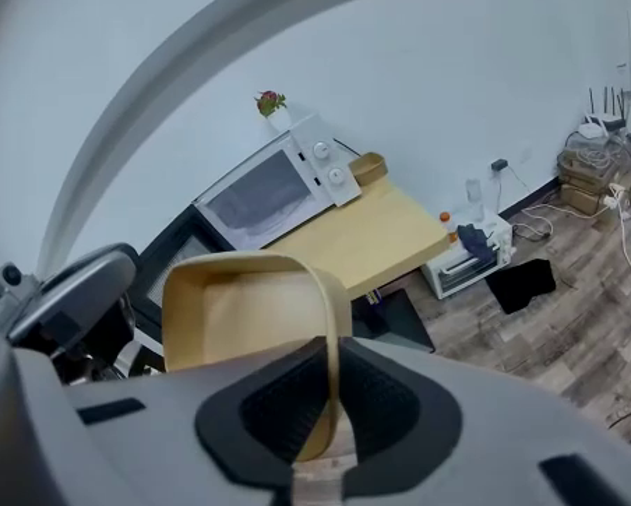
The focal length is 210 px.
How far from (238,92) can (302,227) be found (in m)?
0.574

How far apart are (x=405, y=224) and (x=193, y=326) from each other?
1.273 ft

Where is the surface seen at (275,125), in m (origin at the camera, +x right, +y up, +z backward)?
(-0.139, 0.424, -0.628)

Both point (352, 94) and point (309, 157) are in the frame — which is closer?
point (309, 157)

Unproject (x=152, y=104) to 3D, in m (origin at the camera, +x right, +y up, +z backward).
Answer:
(-0.684, 0.592, -0.632)

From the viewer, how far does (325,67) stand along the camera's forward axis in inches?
23.81

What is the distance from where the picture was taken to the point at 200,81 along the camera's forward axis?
60.8cm

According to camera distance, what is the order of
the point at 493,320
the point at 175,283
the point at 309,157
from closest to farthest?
the point at 175,283
the point at 309,157
the point at 493,320

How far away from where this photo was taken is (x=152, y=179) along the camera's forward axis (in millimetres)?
809

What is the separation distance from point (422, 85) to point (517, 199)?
91.4 centimetres

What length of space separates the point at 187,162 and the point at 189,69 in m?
0.379

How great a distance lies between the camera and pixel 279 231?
0.648m

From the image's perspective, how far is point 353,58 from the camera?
58.2 cm

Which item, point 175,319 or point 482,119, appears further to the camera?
point 482,119

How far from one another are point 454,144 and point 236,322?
1063 mm

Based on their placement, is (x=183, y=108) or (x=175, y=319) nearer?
(x=175, y=319)

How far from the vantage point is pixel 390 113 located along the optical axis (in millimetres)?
702

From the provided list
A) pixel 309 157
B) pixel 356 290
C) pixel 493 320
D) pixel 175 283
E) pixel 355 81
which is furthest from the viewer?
pixel 493 320

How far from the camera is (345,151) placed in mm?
788

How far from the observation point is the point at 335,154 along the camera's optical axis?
0.491 m

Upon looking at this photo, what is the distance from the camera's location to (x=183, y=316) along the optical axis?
17.1cm

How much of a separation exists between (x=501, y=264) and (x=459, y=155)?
58.0cm

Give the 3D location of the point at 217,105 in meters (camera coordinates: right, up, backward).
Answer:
(-0.389, 0.556, -0.666)
